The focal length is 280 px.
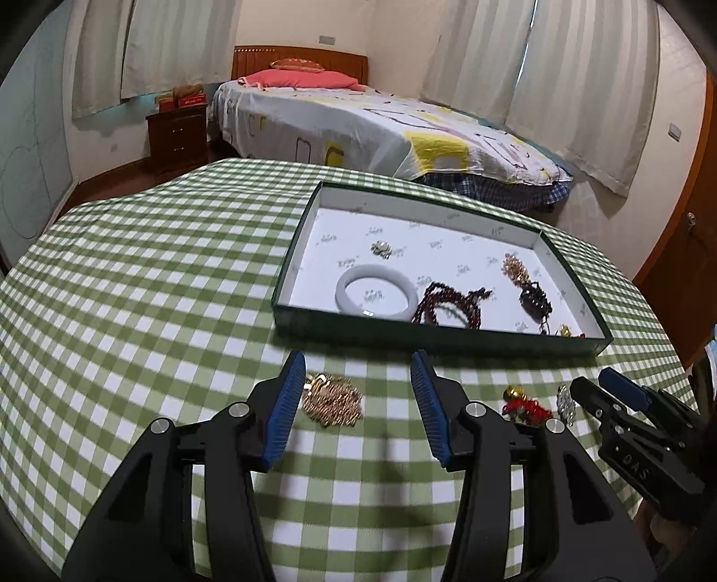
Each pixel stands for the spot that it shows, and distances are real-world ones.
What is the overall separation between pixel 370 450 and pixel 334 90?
6.826 feet

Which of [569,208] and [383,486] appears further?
[569,208]

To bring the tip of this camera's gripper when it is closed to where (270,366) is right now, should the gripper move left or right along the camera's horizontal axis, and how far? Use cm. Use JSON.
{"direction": "left", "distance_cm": 5.9}

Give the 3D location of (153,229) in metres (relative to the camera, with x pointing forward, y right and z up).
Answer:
(0.260, -0.249, 0.071)

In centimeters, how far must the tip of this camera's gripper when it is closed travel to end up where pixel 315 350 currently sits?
6.7

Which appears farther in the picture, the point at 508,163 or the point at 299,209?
the point at 508,163

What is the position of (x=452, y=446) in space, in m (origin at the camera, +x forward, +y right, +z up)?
(0.063, 0.025, -0.043)

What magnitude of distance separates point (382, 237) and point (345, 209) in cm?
7.0

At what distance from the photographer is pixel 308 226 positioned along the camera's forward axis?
0.283 metres

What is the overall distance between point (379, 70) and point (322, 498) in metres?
3.045

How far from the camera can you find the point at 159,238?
25.0cm

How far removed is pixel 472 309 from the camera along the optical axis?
0.776ft

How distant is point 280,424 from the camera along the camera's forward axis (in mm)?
77

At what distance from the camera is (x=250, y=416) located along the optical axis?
0.072m

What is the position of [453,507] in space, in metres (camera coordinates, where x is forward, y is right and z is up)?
(0.117, 0.056, -0.129)

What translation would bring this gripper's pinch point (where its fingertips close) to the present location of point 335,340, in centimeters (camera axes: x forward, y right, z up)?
(6.1, -1.6, -0.2)

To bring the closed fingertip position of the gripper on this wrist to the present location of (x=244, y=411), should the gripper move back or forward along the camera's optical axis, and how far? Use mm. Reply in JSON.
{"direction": "back", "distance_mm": 58}

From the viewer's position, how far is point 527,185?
0.920 meters

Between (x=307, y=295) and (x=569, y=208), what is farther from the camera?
(x=569, y=208)

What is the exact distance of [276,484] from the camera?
0.388ft

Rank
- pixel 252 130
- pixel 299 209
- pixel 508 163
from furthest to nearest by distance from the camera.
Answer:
pixel 252 130
pixel 508 163
pixel 299 209

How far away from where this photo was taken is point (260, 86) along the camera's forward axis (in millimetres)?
1406

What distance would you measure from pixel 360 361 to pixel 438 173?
54.1 cm

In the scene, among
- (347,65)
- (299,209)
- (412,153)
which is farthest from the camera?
(347,65)

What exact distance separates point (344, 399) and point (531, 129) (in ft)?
6.221

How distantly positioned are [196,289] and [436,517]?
0.808 feet

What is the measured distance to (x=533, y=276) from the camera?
0.309 meters
